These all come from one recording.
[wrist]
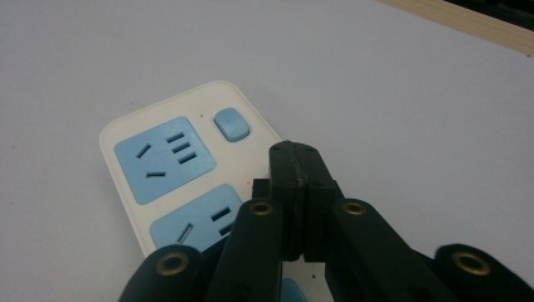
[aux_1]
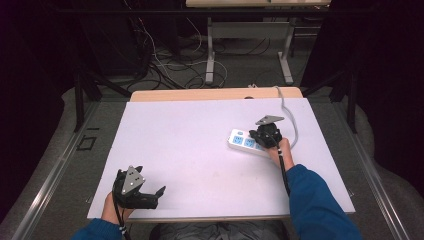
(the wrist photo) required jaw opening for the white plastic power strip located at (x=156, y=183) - 7 cm
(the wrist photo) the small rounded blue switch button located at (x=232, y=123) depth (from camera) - 13 cm
